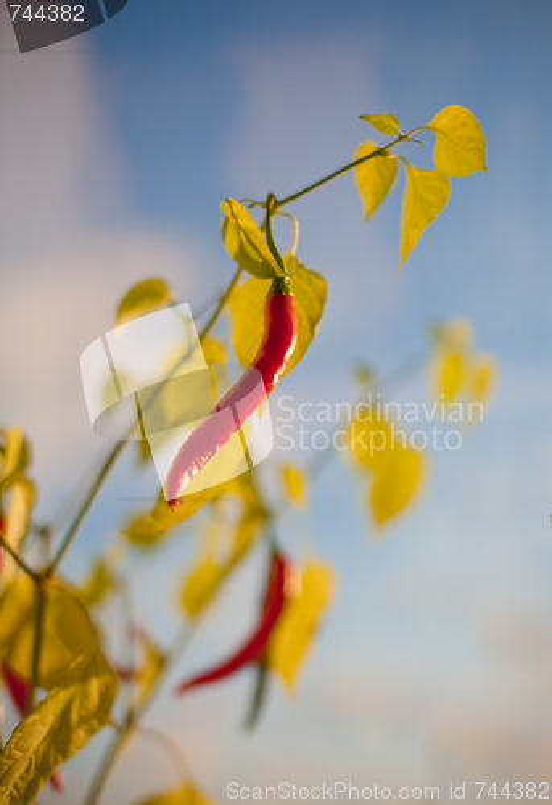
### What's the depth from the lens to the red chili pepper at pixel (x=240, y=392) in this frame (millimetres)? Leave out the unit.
335

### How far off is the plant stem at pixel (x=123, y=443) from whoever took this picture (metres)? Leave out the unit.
0.349

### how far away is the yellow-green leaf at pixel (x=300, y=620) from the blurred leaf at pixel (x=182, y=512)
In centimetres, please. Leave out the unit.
21.4

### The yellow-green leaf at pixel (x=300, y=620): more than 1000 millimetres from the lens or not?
No.

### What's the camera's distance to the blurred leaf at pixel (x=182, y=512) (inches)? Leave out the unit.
12.6

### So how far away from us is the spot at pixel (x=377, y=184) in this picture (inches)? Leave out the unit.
15.7

